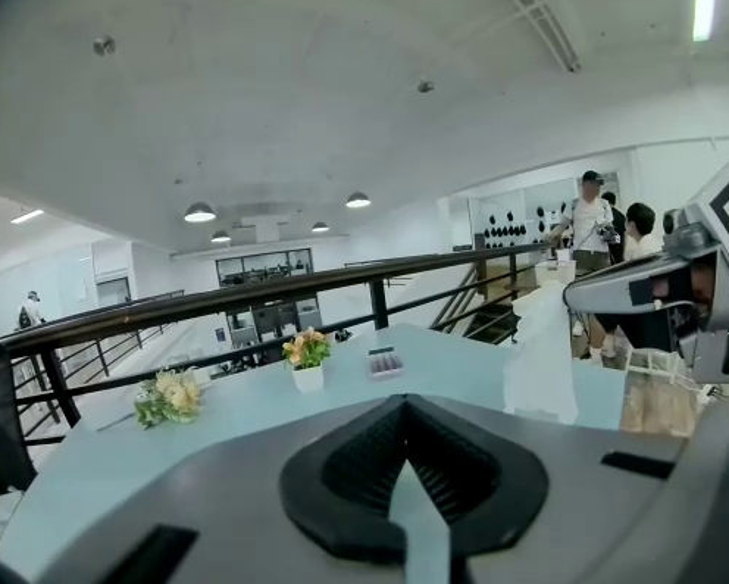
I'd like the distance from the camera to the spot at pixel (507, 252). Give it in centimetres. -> I'd estimate 151.5 centimetres.
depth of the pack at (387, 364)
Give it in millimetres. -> Around 551 millimetres.
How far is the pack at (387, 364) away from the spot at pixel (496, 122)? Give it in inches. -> It comes to 149.0 inches.
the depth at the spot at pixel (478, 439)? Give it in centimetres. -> 5.7 centimetres from the camera.
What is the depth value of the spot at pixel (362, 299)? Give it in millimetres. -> Roughly 6093 millimetres.
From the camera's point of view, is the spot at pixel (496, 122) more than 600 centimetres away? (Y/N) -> N.
